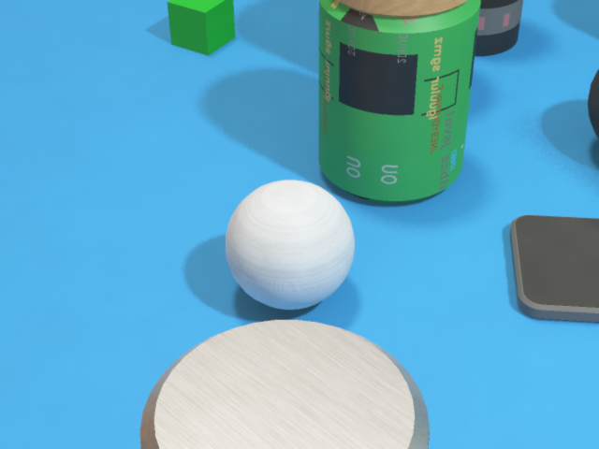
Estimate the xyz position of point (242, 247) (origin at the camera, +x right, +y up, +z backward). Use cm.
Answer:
(-2.4, -1.0, -41.4)

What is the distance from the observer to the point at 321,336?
0.27 m

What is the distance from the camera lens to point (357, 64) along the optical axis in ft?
1.50

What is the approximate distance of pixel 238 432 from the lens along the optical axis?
24.6 cm

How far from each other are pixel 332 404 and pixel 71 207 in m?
0.29

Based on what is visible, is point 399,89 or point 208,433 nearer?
point 208,433

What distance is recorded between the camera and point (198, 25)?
62.2 centimetres

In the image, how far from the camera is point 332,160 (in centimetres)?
50.1

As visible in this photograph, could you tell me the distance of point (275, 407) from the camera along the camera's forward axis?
252 mm

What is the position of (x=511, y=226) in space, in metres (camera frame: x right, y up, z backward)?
(0.102, -0.001, -0.478)

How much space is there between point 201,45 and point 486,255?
0.25m

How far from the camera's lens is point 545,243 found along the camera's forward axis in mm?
465

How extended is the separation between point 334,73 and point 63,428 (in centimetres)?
20.4

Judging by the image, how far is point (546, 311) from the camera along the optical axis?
43.2cm

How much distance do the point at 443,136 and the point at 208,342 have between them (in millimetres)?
242

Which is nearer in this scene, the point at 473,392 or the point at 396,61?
the point at 473,392

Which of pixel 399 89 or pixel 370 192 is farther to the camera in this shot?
pixel 370 192
